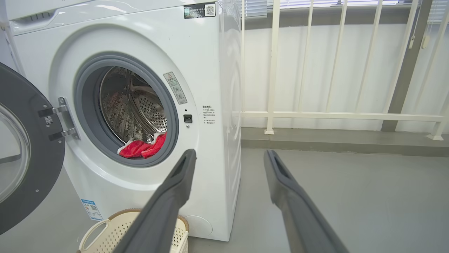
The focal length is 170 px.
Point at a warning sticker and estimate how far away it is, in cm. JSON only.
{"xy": [169, 76], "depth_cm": 41.1}
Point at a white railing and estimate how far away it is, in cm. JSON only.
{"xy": [272, 112], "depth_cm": 119.5}
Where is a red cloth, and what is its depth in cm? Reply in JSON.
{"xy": [136, 148], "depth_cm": 56.2}
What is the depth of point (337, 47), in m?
1.02
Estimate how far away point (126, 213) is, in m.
0.57
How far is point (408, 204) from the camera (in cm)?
66.6
